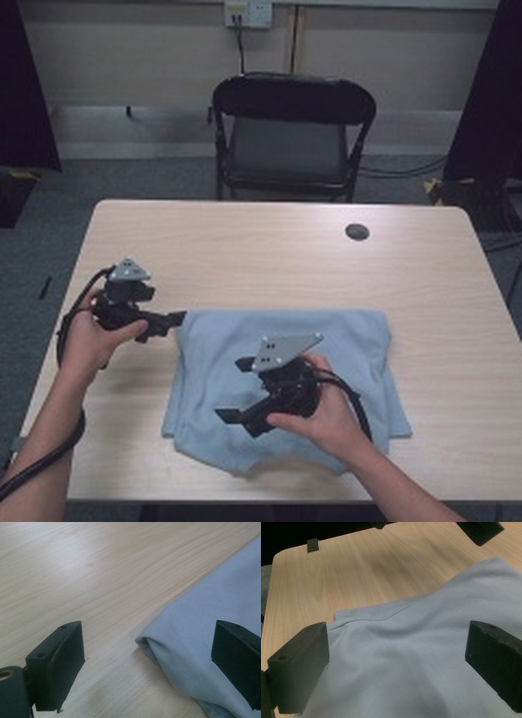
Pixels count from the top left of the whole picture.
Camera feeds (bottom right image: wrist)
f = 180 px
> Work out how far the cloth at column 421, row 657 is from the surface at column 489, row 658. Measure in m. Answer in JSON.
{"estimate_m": 0.089}
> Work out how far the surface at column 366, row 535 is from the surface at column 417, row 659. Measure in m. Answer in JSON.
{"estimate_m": 0.267}
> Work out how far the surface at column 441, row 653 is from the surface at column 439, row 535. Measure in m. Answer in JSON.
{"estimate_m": 0.236}
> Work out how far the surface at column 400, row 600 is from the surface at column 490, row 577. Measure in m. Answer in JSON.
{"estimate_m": 0.103}
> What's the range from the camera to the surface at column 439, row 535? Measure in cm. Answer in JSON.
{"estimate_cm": 31.6}
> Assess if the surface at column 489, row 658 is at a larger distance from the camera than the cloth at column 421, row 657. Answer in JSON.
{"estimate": false}
